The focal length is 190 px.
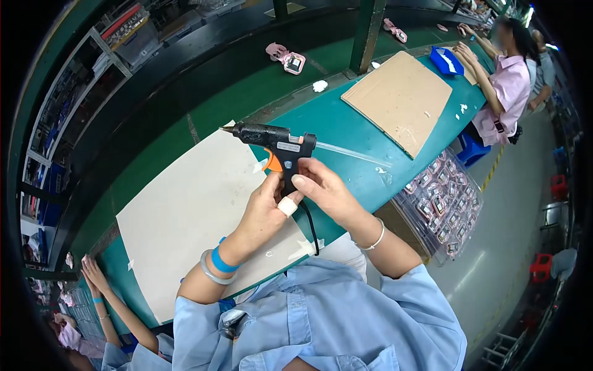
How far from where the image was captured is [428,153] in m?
0.396

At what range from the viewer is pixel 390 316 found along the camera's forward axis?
0.598 ft

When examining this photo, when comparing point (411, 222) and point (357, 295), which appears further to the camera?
point (411, 222)

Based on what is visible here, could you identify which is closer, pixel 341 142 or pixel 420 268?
pixel 420 268

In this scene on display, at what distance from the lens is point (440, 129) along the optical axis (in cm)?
41.1

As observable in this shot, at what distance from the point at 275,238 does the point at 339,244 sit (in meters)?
0.223

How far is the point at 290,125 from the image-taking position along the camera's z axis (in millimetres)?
432

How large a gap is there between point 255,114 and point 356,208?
1.105 ft

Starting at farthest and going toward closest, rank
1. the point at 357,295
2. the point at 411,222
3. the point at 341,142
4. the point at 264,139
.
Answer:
the point at 411,222, the point at 341,142, the point at 357,295, the point at 264,139

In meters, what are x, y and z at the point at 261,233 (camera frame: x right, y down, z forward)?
(-0.050, 0.072, 0.248)

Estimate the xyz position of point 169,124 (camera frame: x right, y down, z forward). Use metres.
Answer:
(-0.398, -0.173, 0.468)

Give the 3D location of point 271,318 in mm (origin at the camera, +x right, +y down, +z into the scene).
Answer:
(-37, 195, 214)

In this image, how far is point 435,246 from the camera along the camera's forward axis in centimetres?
61.4

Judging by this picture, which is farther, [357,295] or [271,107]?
[271,107]

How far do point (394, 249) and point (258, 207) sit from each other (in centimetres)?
23.6

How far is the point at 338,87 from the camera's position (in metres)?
0.456

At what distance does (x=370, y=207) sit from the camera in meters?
0.371

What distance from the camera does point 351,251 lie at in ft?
1.646

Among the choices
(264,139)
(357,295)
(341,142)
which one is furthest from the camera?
(341,142)

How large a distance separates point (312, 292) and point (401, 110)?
47.8 centimetres

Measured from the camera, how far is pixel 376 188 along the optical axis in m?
0.382

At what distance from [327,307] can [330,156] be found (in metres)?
0.300

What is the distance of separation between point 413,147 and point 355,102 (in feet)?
0.607
